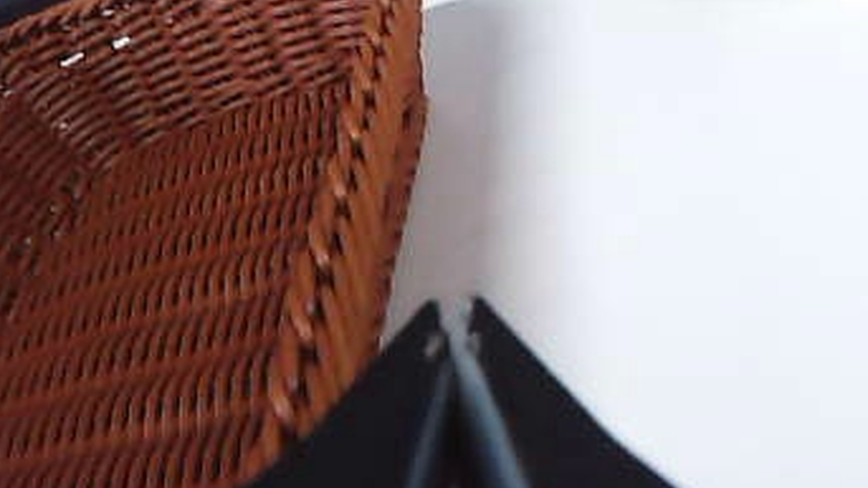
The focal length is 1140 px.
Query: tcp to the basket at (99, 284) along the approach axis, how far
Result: 20.9cm
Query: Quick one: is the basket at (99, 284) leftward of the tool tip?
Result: yes
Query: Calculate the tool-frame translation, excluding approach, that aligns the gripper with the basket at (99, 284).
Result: left 11.4cm and down 11.4cm
